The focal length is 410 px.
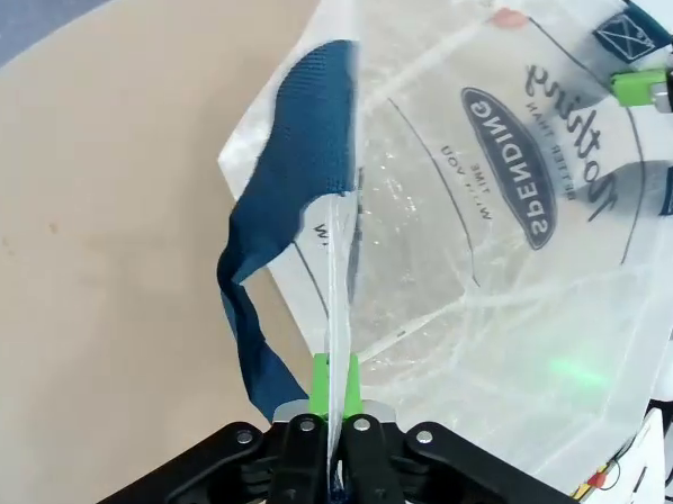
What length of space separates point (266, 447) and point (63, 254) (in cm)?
33.4

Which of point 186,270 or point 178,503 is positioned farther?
point 186,270

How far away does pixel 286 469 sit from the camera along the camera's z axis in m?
0.08

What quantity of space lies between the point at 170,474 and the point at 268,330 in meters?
0.31

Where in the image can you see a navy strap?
(305, 149)

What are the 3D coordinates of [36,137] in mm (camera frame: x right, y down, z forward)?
(-292, -111, 310)

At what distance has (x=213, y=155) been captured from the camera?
0.37 meters

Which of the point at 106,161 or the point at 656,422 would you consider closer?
the point at 106,161

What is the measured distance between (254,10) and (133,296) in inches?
12.27

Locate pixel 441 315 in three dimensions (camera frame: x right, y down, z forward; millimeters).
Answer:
(109, 66, 409)

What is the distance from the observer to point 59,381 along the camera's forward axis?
32.5 cm

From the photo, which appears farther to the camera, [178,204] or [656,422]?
[656,422]

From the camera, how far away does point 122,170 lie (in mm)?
341

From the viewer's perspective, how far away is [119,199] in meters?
0.34

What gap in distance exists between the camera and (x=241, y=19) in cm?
36.6

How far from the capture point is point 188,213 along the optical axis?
36.2 centimetres

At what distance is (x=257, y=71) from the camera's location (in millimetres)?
375

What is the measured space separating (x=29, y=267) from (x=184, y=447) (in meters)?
0.24
